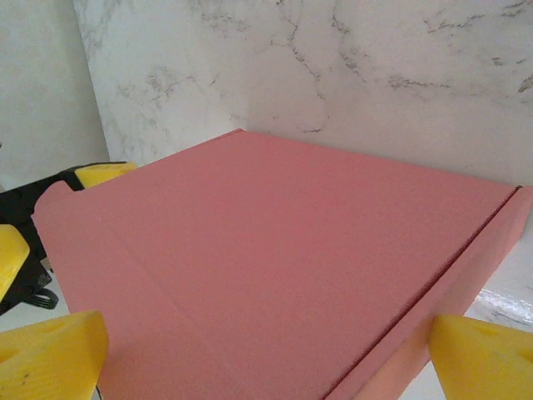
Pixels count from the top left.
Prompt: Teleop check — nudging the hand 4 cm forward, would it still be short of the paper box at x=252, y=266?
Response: no

